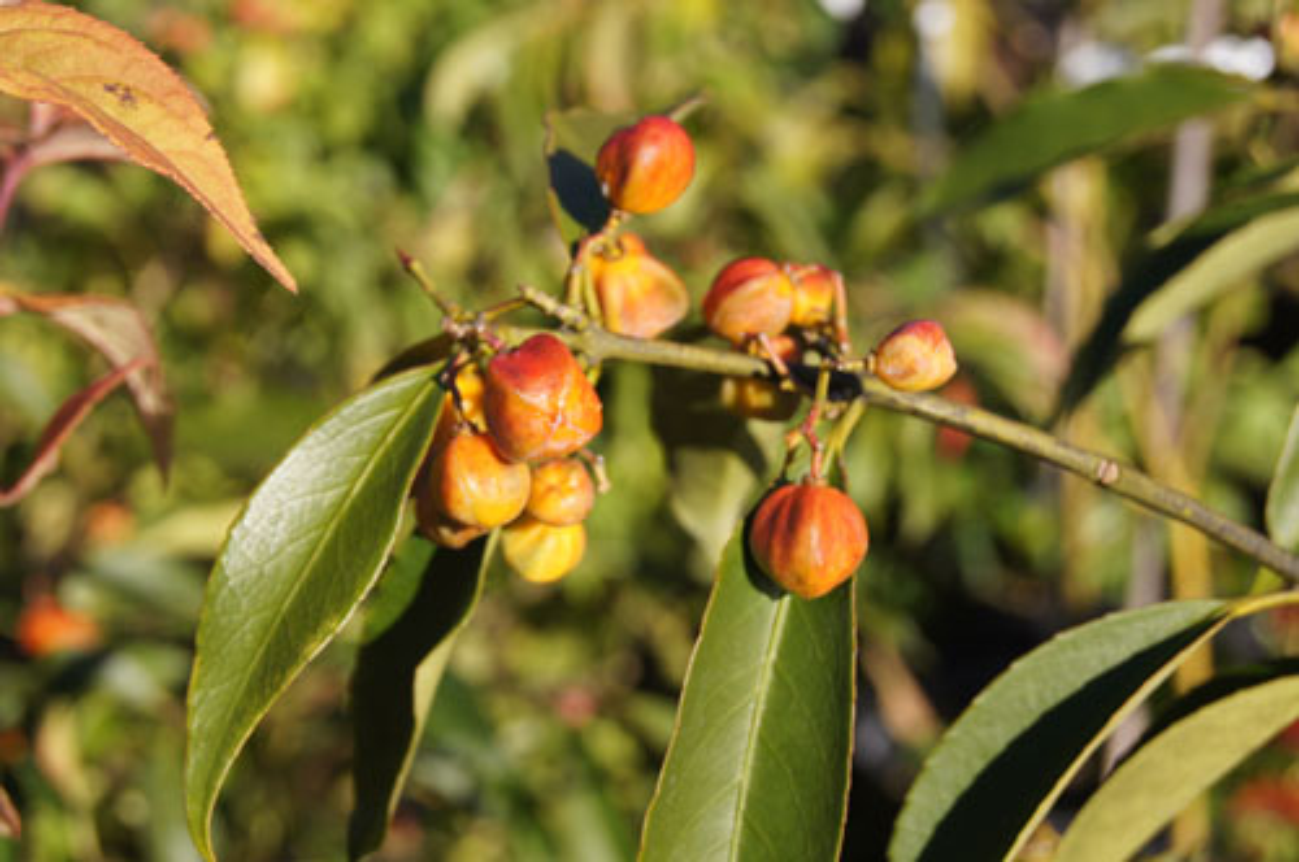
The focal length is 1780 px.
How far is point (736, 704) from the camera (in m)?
0.171
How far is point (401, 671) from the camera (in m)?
0.181
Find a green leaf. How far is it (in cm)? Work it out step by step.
Position in the image: (1076, 128)
Endpoints: (920, 203), (1240, 79)
Size in the image = √((1240 − 920)² + (203 − 79)²) = 343 px
Actual size ≈ 4.8 cm
Distance = focal length × actual size / size in the image = 1780 × 4.8 / 343 = 24.9 cm
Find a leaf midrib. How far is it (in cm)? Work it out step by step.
Position in the image: (287, 601)
Endpoints: (209, 845), (427, 382)
Size in the image = √((427 − 209)² + (845 − 382)²) = 512 px
Actual size ≈ 4.7 cm
Distance = focal length × actual size / size in the image = 1780 × 4.7 / 512 = 16.3 cm
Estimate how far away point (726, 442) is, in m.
0.204
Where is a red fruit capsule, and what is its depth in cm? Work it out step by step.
Position in the image: (539, 401)
Endpoints: (518, 346), (559, 455)
Size in the image = √((559 − 518)² + (455 − 346)²) = 116 px
Actual size ≈ 1.1 cm
Distance = focal length × actual size / size in the image = 1780 × 1.1 / 116 = 16.9 cm
